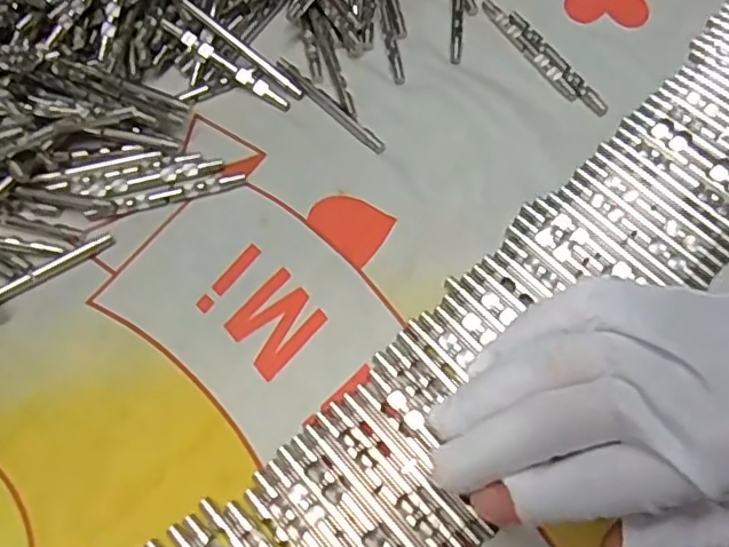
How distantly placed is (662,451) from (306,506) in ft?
0.38

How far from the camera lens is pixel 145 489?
0.783 ft

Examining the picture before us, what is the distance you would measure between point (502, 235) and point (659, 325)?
0.08m

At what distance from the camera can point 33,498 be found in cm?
23.6

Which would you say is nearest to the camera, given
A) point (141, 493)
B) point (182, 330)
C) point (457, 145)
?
point (141, 493)

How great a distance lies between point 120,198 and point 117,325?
5.7 centimetres

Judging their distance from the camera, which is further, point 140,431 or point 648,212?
point 648,212

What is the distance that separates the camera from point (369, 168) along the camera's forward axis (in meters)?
0.29

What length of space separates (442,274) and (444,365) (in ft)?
0.13

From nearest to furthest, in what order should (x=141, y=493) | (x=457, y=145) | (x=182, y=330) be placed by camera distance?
1. (x=141, y=493)
2. (x=182, y=330)
3. (x=457, y=145)

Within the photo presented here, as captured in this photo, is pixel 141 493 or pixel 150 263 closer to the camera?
pixel 141 493

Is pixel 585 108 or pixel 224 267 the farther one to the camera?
pixel 585 108

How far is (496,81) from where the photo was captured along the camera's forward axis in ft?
1.02

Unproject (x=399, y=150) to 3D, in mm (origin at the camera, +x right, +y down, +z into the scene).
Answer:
(16, -54, 298)

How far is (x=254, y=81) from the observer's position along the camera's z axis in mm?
308

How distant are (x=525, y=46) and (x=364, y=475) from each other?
8.25 inches

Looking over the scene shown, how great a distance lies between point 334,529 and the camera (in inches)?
9.07

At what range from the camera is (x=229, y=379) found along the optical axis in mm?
256

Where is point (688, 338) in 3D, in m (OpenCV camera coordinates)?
(0.098, 0.020, 0.206)

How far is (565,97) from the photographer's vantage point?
1.016ft

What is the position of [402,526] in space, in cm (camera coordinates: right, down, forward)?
(1.3, 8.6, 23.0)

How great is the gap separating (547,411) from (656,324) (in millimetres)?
44

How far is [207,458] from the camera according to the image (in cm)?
24.3
